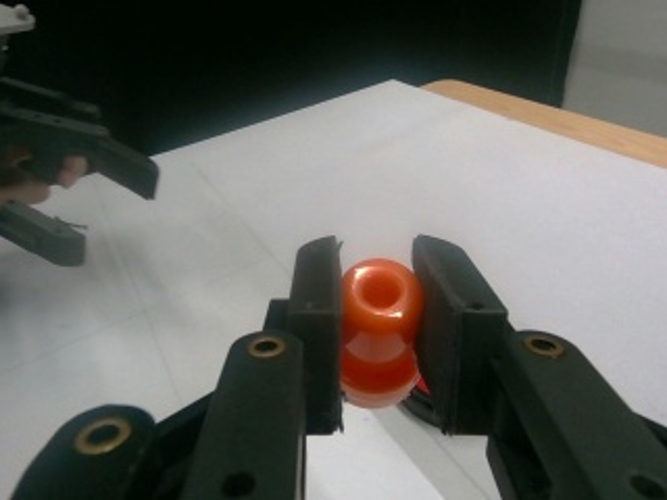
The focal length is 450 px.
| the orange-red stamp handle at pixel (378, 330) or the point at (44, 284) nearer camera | The orange-red stamp handle at pixel (378, 330) |
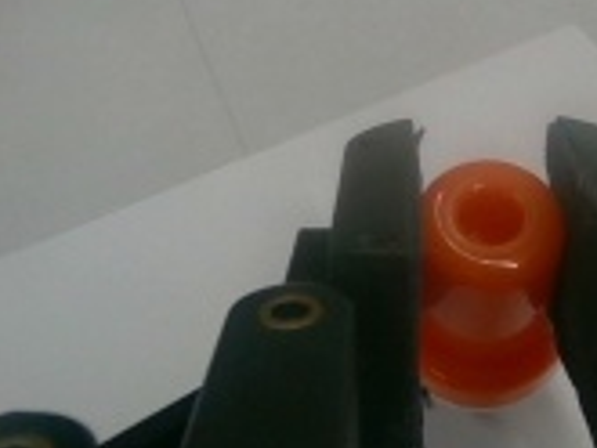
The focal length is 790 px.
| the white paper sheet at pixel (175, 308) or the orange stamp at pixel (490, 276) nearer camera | The orange stamp |
